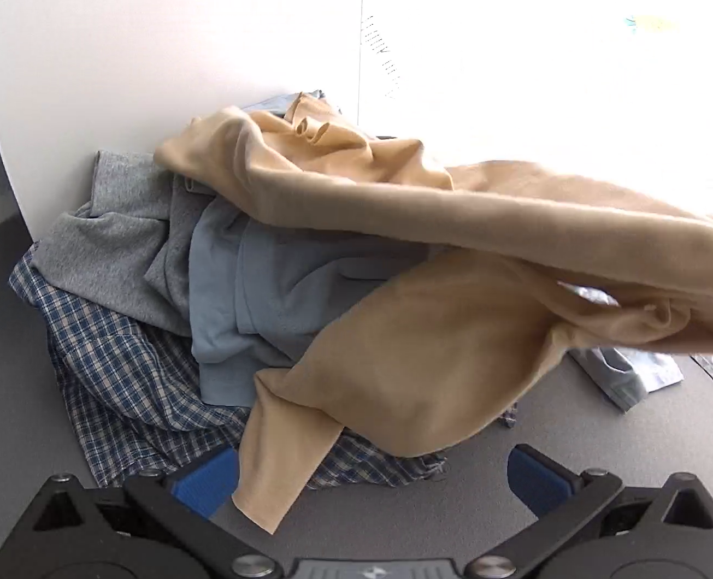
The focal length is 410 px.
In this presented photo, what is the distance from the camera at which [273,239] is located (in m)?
0.261

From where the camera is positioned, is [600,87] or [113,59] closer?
[113,59]

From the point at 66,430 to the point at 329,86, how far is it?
1.390ft

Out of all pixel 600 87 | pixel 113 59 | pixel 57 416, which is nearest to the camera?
pixel 113 59

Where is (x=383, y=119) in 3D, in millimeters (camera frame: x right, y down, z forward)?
(34, -230, 514)

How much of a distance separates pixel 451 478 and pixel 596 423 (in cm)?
16.7

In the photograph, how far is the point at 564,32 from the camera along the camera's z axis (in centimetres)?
36.3

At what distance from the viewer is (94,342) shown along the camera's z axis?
22.8cm

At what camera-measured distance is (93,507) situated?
0.065 meters

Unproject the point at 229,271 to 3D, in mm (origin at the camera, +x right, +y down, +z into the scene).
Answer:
(-84, -13, 262)

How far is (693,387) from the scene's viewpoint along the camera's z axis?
37.3cm

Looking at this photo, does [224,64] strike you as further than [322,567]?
Yes

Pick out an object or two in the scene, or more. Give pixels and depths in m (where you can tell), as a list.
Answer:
- white wall (155, 63): 0.251 m
- tan garment (428, 293)
- light blue shirt (275, 293): 0.254 m
- plastic bag (625, 375): 0.333 m
- blue plaid shirt (122, 380): 0.234 m
- grey table (620, 456): 0.301 m

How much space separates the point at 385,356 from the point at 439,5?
1.485 ft

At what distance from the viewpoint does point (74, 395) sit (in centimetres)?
27.1

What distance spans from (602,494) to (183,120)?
35.5 cm

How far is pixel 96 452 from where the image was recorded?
0.245 m

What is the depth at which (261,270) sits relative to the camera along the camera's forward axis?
258 mm
